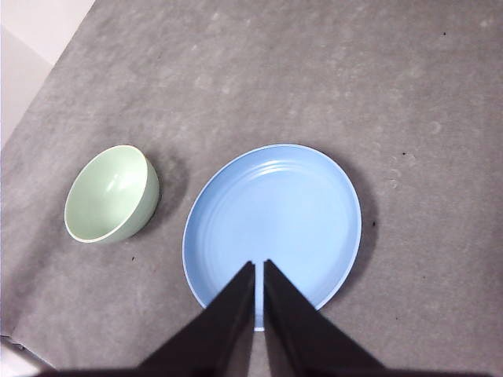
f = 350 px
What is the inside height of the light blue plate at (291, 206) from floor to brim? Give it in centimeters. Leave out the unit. 2.4
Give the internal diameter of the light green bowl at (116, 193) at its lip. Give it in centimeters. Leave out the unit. 13.2
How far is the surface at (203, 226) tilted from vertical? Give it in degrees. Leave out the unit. 48
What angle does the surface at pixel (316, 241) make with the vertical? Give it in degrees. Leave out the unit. 79
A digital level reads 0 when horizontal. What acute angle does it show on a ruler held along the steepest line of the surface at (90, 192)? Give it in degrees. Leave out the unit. 84
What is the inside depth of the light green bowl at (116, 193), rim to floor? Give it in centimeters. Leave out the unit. 5.0
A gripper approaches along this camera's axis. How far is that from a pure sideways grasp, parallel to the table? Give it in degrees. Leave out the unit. 53
